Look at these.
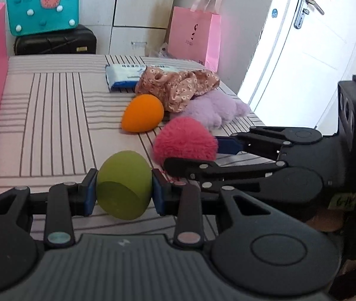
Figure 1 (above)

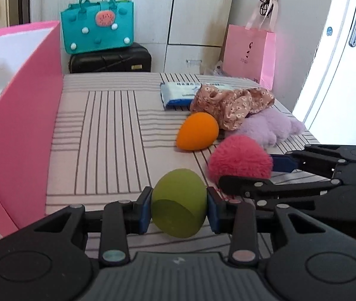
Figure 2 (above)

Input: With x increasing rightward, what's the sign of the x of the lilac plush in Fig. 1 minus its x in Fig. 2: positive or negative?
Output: Negative.
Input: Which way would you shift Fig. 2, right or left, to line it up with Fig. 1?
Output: Left.
